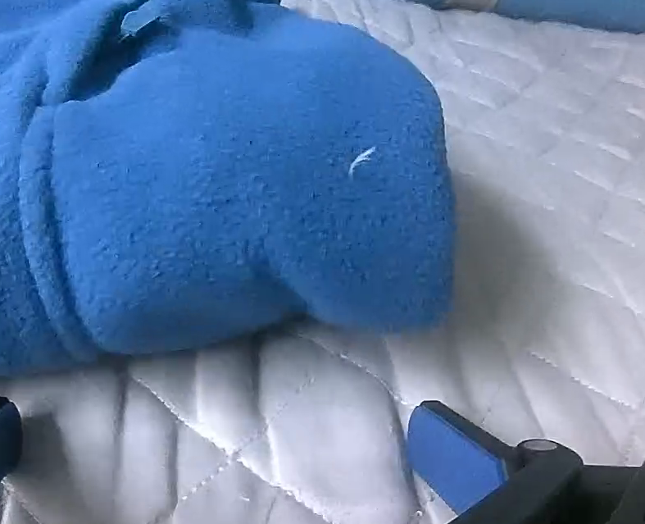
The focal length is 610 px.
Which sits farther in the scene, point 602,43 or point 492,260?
point 602,43

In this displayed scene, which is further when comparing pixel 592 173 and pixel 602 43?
pixel 602 43

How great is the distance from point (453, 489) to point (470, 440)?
1.2cm

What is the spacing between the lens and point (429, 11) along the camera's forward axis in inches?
16.48

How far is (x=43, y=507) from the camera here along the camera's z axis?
11.5cm

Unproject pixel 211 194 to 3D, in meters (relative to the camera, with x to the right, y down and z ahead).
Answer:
(-0.023, -0.014, 0.123)

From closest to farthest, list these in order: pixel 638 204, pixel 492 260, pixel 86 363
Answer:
pixel 86 363 → pixel 492 260 → pixel 638 204

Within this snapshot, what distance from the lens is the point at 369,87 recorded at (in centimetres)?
14.2

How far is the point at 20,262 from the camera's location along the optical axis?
0.12 metres

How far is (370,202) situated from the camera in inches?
5.12

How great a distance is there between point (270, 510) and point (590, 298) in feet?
0.42

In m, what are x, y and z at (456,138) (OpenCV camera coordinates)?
(0.060, -0.054, 0.262)

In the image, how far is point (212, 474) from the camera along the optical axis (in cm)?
12.9

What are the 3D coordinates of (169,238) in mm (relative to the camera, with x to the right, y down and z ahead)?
(-31, -5, 121)

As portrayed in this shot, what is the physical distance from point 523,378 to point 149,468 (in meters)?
0.10

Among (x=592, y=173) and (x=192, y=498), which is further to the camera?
(x=592, y=173)

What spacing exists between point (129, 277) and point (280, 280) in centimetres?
3.3

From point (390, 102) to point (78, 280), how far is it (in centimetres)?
8.1

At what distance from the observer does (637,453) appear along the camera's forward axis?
145 mm

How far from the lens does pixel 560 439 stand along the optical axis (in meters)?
0.15

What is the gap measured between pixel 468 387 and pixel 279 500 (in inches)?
2.38

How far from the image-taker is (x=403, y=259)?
0.437 ft

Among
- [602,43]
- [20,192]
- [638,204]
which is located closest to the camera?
[20,192]
